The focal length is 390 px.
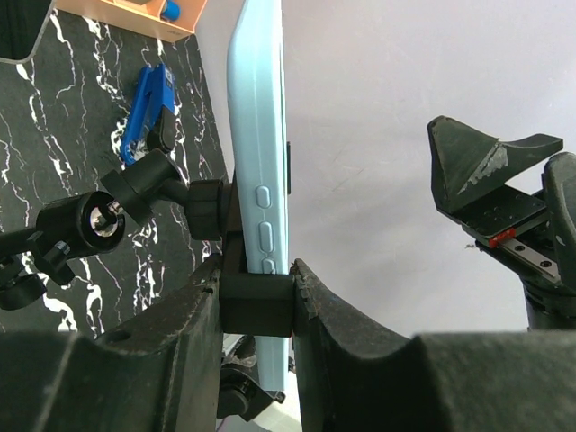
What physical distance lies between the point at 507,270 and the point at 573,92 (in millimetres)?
255

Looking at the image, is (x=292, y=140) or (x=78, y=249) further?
(x=292, y=140)

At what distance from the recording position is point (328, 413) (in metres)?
0.062

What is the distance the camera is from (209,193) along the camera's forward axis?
0.155 metres

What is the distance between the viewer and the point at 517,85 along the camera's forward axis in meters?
0.540

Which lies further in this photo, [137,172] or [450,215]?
[450,215]

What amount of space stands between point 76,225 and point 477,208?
0.269 metres

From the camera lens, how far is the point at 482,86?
556mm

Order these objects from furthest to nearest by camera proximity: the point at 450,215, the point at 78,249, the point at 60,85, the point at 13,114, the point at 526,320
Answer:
the point at 526,320
the point at 60,85
the point at 13,114
the point at 450,215
the point at 78,249

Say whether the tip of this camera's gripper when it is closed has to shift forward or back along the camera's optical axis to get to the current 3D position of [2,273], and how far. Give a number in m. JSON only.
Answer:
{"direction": "forward", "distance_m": 0.030}

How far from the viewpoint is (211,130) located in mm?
668

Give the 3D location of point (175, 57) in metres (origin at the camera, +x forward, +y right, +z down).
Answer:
(0.604, -0.177, -0.250)

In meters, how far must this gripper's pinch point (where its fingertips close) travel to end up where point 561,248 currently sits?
0.163

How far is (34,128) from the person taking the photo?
0.367m

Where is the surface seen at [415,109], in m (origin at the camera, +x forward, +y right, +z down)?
(0.594, 0.189, -0.159)

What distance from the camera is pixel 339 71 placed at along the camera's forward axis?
2.046 ft

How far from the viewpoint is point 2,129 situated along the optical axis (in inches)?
13.28

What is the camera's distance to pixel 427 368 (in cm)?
3.2

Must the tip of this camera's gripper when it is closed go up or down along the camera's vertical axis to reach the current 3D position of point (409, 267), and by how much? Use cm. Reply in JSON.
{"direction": "down", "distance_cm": 6.5}

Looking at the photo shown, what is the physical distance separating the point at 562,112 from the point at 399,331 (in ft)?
1.322

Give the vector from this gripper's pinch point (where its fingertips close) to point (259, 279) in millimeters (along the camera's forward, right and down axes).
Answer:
(-35, 3, -1)

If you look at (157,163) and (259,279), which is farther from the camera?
(157,163)

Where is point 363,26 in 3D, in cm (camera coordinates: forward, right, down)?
(59.9, 11.3, -28.8)

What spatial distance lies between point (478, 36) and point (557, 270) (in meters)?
0.425

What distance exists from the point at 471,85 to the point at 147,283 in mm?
516

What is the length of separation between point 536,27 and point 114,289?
0.620 meters

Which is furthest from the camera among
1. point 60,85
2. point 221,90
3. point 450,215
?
point 221,90
